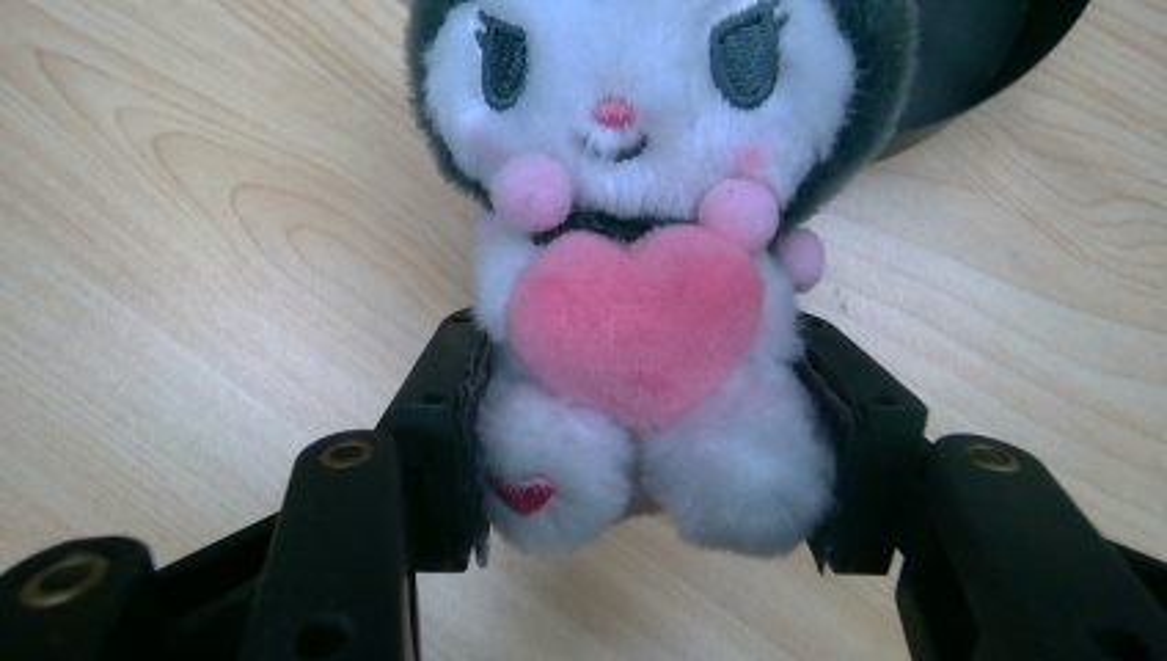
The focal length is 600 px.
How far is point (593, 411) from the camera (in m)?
0.063
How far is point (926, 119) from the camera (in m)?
0.185
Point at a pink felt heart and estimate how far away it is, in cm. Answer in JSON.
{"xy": [634, 318], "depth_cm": 5.9}
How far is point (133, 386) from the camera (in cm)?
17.7
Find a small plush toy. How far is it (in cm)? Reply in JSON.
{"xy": [645, 125], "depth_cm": 6.3}
